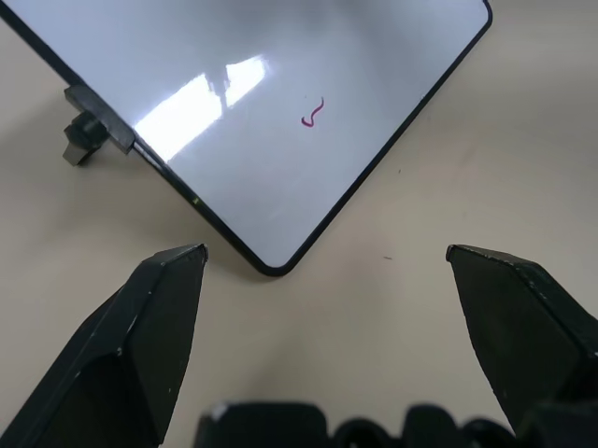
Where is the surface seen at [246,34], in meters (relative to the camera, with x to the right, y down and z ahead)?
(-0.027, -0.100, 0.190)

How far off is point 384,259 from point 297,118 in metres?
0.09

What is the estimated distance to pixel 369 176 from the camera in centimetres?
22.0

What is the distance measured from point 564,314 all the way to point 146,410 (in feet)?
0.25

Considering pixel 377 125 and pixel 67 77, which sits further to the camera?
pixel 377 125

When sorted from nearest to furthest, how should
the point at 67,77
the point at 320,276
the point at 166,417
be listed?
the point at 166,417 < the point at 67,77 < the point at 320,276

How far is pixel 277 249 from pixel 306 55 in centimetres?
11.1

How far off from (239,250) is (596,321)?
5.62 inches

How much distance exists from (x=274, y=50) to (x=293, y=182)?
72 millimetres

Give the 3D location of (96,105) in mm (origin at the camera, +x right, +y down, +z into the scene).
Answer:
(-84, -50, 153)

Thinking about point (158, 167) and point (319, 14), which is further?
point (319, 14)

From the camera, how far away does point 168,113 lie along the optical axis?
0.17m

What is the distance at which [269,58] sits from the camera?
0.20 meters

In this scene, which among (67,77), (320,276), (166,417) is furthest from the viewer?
(320,276)

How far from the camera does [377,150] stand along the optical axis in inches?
8.79

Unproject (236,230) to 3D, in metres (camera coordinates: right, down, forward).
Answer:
(-0.030, 0.002, 0.180)

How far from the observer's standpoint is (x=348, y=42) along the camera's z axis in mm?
220

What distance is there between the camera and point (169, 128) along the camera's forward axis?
0.17m

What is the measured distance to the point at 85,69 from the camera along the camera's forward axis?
15.5cm

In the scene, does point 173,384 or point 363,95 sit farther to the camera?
point 363,95

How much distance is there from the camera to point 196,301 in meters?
0.10

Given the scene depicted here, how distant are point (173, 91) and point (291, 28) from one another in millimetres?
79

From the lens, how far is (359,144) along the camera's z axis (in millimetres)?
217
